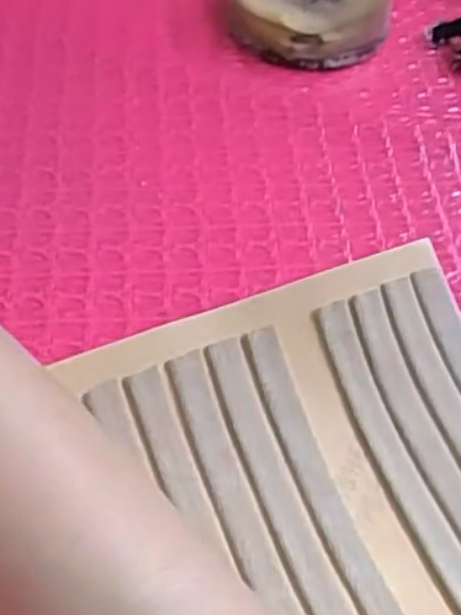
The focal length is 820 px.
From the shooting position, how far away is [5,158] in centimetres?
41.0

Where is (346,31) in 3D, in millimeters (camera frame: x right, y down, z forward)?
(66, -156, 473)

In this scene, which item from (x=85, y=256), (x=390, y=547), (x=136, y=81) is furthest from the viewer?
(x=136, y=81)

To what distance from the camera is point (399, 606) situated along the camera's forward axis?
22.8 cm

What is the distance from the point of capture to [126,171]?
403mm

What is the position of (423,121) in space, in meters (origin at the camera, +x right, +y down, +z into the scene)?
(0.103, -0.099, 0.439)

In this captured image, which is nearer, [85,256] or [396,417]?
[396,417]

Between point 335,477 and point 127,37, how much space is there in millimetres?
327

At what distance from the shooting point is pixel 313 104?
1.472 ft

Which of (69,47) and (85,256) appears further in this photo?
(69,47)

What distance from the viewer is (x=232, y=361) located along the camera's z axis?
0.259 metres

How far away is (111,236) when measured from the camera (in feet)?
1.243

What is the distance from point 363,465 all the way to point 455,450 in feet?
0.100

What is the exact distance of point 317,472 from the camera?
25.0 cm

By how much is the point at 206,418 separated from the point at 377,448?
0.055 meters

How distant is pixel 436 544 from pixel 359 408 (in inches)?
1.89

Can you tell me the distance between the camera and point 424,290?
276 millimetres

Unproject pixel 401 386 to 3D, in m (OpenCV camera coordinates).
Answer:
(0.055, 0.026, 0.262)

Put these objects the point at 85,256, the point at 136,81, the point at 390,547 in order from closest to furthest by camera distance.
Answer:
the point at 390,547, the point at 85,256, the point at 136,81

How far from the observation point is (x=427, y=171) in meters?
0.415

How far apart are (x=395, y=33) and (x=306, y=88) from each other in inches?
3.01

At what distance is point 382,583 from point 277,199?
0.698 ft

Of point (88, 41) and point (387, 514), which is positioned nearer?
point (387, 514)
